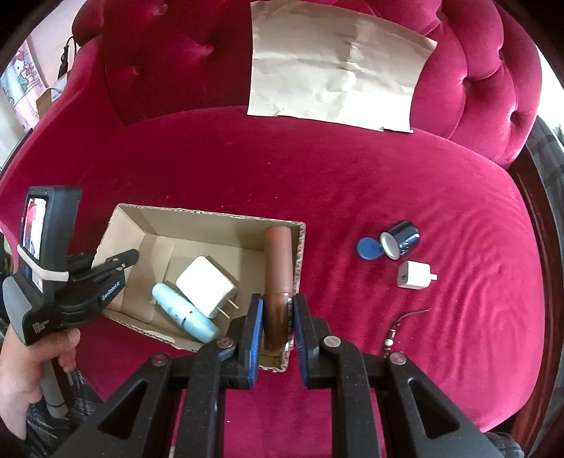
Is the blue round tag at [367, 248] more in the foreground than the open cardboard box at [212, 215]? no
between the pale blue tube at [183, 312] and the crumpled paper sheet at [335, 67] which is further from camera crumpled paper sheet
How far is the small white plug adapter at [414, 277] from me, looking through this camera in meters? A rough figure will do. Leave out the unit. 0.20
